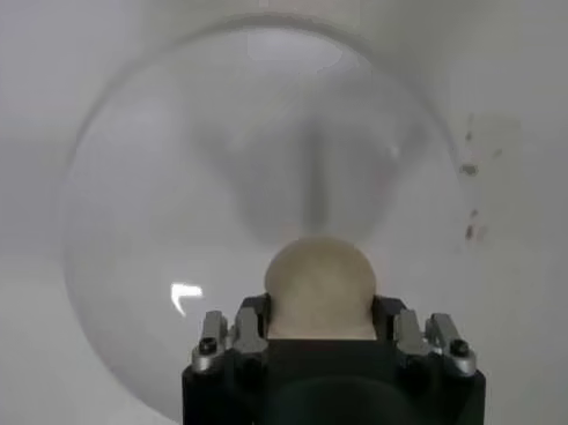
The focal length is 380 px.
From the camera's viewpoint, the farther of pixel (259, 30) and pixel (526, 45) is pixel (526, 45).
The plate at (161, 207) and pixel (526, 45) sit about 35.1 cm from each other.
From the viewpoint of this photo, the plate at (161, 207) is 30.5 cm away.
distance from pixel (221, 28) to pixel (193, 261) is roughly 19.1 cm
The direct distance between pixel (259, 30) and pixel (220, 30) works out to 4.3 cm.
